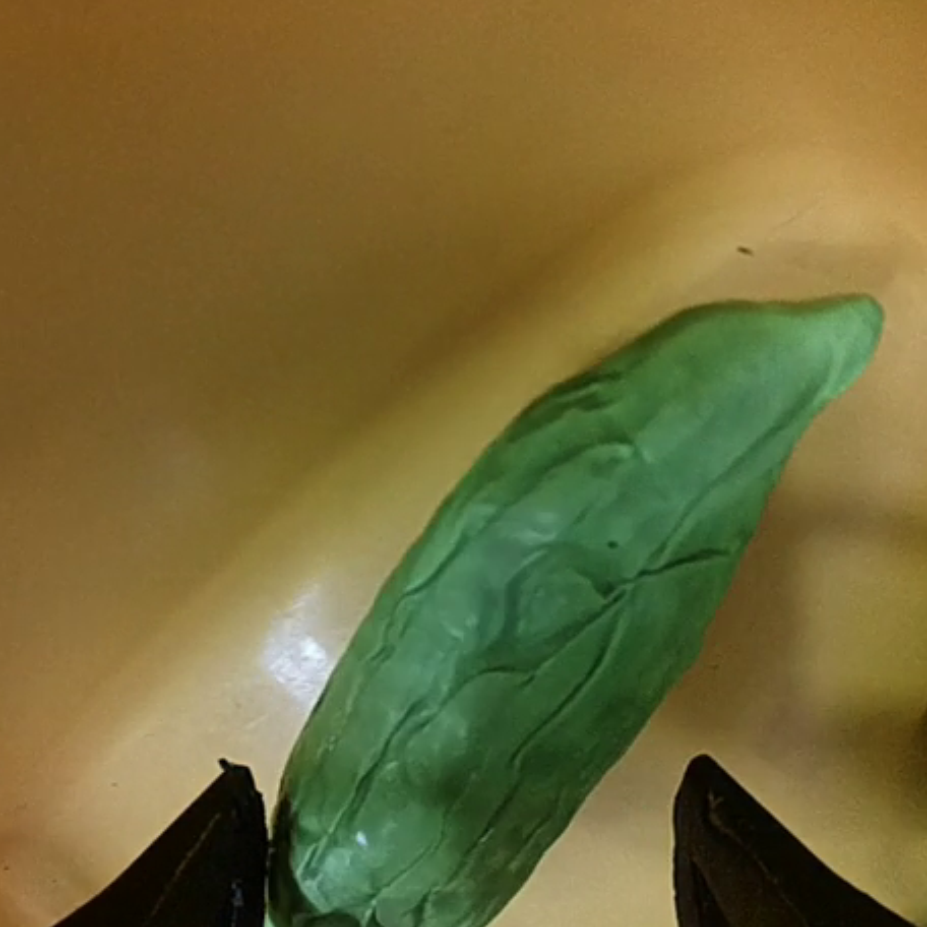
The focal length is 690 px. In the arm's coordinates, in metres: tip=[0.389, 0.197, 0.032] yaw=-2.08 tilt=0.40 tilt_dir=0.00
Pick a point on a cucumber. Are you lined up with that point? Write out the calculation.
Cucumber: at (551, 600)
Going straight down, the gripper lands at: (467, 797)
Gap right in the image: about 0.012 m
Gap up in the image: about 0.033 m
Image right, in the arm's axes = (cos(yaw), sin(yaw)) = (cos(-2.08), sin(-2.08)) = (-0.487, -0.873)
Image up, in the arm's axes = (-sin(yaw), cos(yaw)) = (0.873, -0.487)
Move = gap right * image right + gap up * image up = 0.012 * (-0.487, -0.873) + 0.033 * (0.873, -0.487) = (0.023, -0.027) m
New position = tip + move = (0.389, 0.197) + (0.023, -0.027) = (0.412, 0.170) m
Distance to move = sqrt(0.023^2 + (-0.027)^2) = 0.035 m
Lined up (within 0.02 m)? 0.035 >= 0.02, so no
